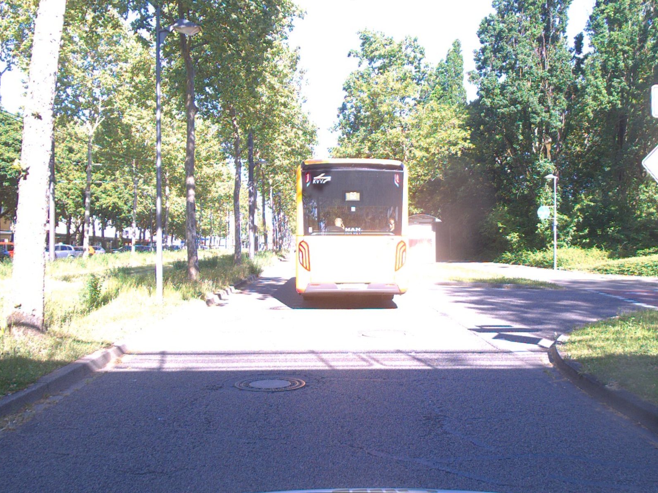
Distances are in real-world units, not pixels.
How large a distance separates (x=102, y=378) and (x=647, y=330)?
299 inches

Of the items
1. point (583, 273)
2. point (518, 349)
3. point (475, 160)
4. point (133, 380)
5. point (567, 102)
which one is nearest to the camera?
point (133, 380)

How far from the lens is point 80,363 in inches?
304

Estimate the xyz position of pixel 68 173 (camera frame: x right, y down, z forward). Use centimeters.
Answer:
(-3036, -815, 7828)

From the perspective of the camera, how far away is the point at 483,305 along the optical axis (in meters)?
15.4

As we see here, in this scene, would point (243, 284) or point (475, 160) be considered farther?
point (475, 160)

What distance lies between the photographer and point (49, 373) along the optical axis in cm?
717

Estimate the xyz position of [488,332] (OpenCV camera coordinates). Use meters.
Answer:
(2.66, 1.38, 11.00)

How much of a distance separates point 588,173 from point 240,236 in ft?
92.2

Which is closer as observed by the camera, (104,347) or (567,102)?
(104,347)

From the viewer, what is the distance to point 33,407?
6.20 m

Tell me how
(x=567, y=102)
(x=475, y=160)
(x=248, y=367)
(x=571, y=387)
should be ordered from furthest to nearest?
(x=475, y=160) > (x=567, y=102) > (x=248, y=367) > (x=571, y=387)

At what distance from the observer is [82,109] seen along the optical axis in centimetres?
4462

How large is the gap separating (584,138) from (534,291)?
1317 inches

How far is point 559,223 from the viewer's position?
3625 centimetres

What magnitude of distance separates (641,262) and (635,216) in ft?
30.1

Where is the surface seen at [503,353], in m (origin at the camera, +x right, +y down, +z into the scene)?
(2.42, 1.42, 9.14)

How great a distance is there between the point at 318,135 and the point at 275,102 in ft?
70.6

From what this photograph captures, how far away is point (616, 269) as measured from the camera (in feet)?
93.8

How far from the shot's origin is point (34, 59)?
8.79 meters

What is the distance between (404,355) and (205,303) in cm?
793

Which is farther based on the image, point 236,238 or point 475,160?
point 475,160

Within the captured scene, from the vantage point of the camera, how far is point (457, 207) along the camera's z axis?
51.4 metres
